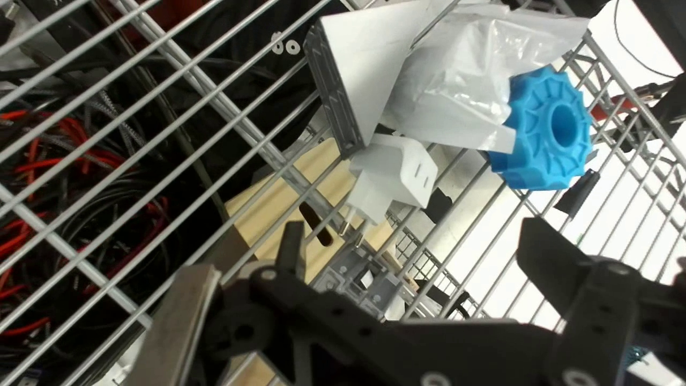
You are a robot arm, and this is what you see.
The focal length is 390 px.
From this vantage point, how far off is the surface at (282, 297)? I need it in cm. It's roughly 10.0 centimetres from the lens.
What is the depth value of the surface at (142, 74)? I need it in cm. Its depth is about 28.7 centimetres.
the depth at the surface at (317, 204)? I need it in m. Approximately 0.248 metres.
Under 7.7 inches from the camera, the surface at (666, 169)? no
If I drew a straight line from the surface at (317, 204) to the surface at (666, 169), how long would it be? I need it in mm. 334 millimetres
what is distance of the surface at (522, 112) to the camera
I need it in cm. I'd say 24.9 centimetres.
